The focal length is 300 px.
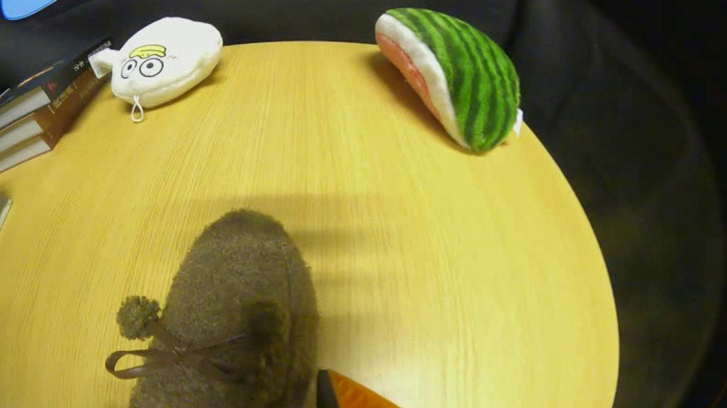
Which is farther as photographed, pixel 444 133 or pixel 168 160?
pixel 444 133

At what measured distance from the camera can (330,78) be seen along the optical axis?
38.9cm

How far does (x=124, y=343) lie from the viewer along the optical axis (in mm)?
137

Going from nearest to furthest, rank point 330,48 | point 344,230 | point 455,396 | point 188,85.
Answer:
point 455,396, point 344,230, point 188,85, point 330,48

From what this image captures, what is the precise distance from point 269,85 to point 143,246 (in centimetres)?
28.7

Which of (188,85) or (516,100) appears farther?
(188,85)

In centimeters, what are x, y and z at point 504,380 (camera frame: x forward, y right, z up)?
(16.2, 11.1, -13.1)

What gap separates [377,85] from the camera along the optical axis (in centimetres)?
38.8

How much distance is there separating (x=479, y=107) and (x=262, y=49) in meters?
0.415

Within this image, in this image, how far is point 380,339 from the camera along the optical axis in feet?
0.564

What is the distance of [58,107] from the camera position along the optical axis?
0.245 metres

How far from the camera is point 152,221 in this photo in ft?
0.678

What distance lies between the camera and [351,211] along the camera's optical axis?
23.4 centimetres

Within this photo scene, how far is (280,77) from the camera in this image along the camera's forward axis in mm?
384

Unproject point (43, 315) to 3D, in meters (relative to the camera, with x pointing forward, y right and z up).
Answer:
(0.128, -0.267, -0.096)

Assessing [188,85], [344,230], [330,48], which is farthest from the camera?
[330,48]

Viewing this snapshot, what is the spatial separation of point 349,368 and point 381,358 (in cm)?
2.1

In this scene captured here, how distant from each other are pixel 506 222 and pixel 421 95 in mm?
168

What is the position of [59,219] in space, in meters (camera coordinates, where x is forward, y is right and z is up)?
(0.194, -0.308, 0.002)

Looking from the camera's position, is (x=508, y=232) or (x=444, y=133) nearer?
(x=508, y=232)

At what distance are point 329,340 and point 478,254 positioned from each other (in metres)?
0.137

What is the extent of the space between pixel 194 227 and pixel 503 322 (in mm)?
251

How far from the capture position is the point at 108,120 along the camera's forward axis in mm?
308
